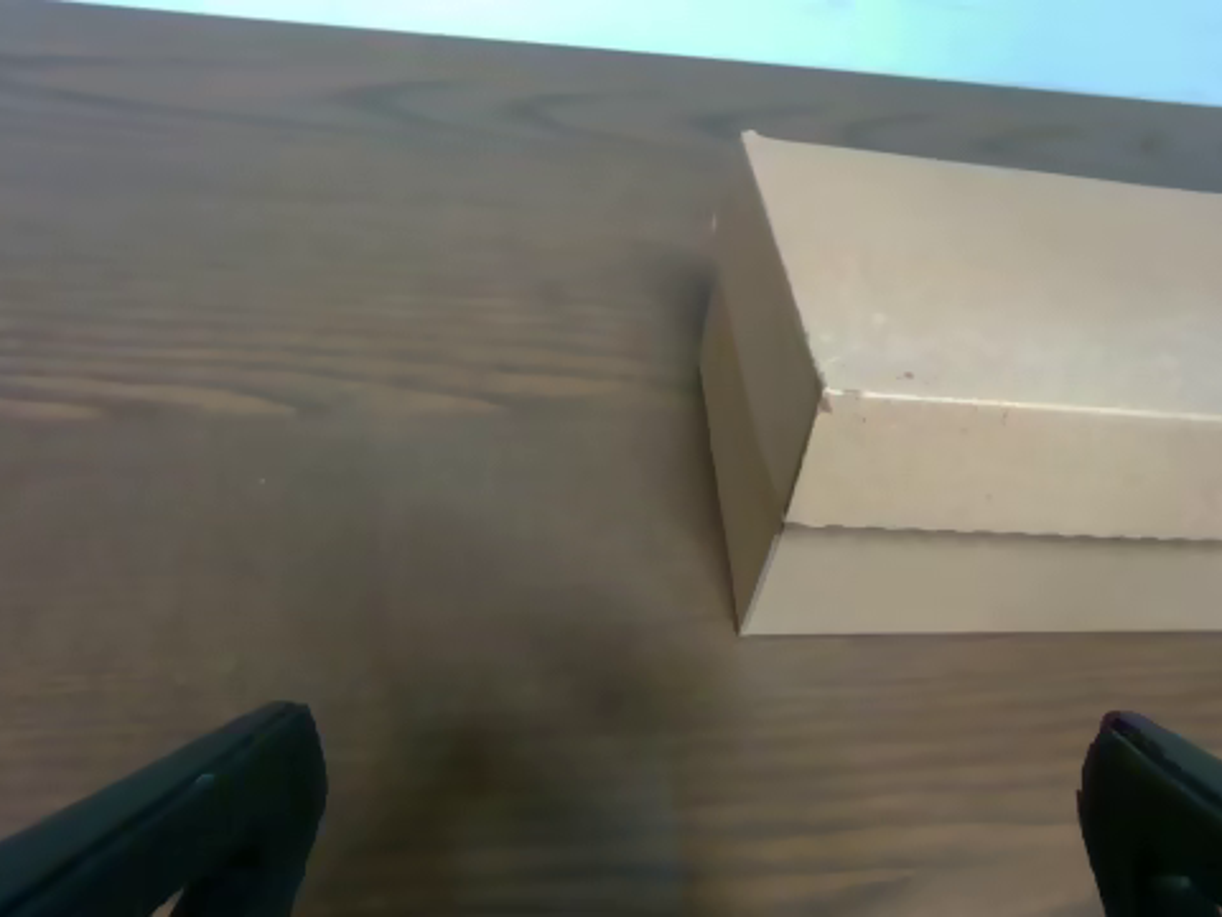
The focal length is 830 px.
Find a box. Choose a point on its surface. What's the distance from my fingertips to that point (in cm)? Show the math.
Where the fingertips would meet: at (690, 753), depth: about 9.5 cm
Box: at (1075, 421), depth: about 19.5 cm
Forward = object depth - fingertip depth = 19.5 - 9.5 = 10.0 cm
Right of the fingertips: about 9.0 cm
Down from the fingertips: about -4.3 cm
Distance = sqrt(forward^2 + right^2 + down^2) = sqrt(10.0^2 + 9.0^2 + (-4.3)^2) = 14.1 cm
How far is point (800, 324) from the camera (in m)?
0.20
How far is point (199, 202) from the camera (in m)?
0.37
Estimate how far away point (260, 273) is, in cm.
34.4
